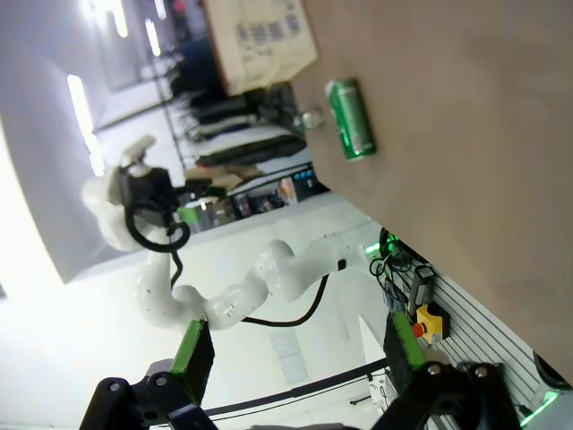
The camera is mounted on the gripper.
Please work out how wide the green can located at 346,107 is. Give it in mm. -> Something like 50 millimetres.
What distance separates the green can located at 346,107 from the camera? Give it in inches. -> It's roughly 19.8 inches from the lens.
